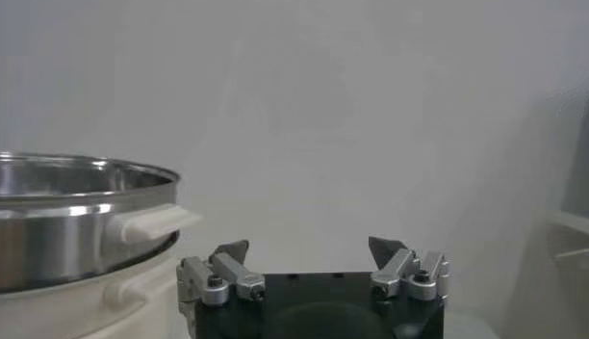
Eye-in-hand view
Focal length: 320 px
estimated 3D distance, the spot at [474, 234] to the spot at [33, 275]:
63 centimetres.
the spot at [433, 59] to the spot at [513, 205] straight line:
30 centimetres.
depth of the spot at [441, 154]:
57 centimetres.
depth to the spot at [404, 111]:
58 centimetres.
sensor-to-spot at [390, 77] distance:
58 centimetres.
